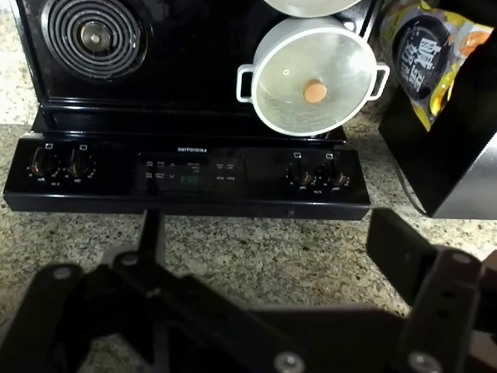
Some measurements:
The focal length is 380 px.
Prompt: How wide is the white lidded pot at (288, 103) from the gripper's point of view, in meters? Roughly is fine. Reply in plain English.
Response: The real width of the white lidded pot at (288, 103) is roughly 0.25 m.

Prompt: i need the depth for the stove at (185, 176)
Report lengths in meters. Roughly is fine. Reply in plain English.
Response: The estimated depth of the stove at (185, 176) from the camera is 0.82 m.

